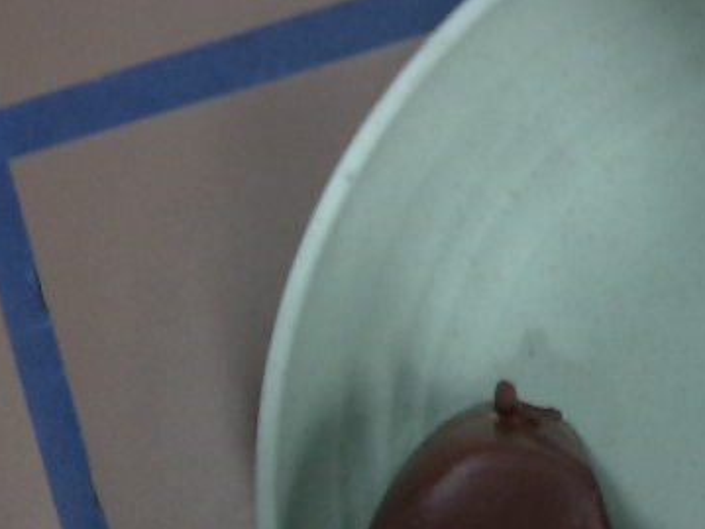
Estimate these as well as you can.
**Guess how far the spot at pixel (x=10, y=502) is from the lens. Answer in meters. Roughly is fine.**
approximately 0.19m

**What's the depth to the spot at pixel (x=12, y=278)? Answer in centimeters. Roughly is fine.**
approximately 18cm

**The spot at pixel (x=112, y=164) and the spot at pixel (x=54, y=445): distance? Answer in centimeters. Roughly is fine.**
approximately 6cm

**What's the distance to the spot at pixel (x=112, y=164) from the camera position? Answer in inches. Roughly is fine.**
approximately 7in

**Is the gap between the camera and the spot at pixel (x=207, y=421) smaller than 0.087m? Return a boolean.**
false

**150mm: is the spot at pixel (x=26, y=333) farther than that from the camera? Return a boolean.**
true

